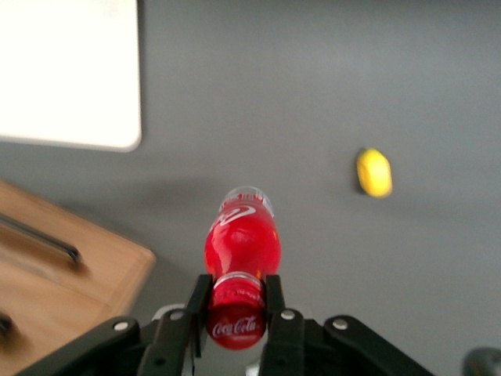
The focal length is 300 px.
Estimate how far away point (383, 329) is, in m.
0.686
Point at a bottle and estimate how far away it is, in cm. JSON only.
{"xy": [243, 244], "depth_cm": 16.8}
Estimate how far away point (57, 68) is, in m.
0.483
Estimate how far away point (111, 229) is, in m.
0.586
